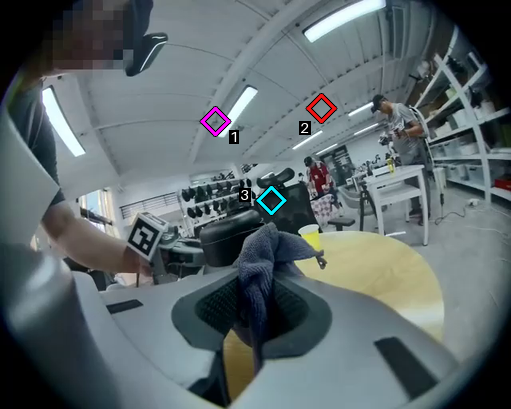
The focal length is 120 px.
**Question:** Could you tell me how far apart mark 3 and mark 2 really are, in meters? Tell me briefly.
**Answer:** Best guess: 3.66 metres.

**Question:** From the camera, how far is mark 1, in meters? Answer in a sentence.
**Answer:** I'd estimate 2.18 metres.

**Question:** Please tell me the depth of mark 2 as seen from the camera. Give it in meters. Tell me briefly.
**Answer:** Estimated at 2.67 metres.

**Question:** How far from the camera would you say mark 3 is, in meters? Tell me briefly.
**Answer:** Maybe 1.09 metres.

